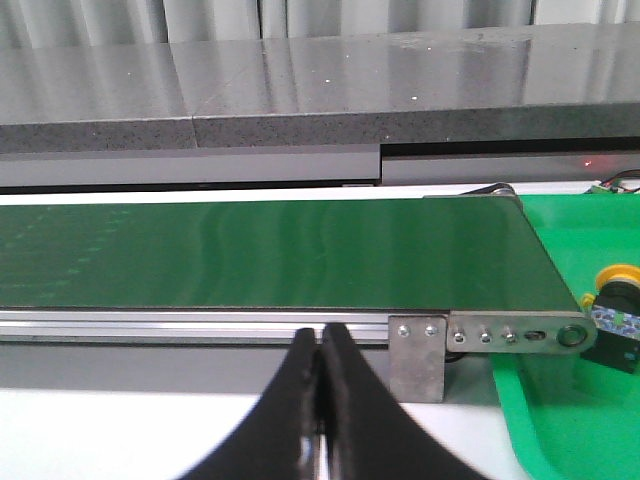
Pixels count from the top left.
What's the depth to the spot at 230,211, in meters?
Roughly 0.417m.

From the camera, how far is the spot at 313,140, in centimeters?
Roughly 57.5cm.

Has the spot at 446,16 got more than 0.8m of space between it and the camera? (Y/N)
Y.

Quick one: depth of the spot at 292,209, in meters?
Roughly 0.413m.

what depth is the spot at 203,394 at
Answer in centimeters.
Roughly 33.4cm.

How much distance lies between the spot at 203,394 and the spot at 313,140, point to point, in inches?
Roughly 13.0in.

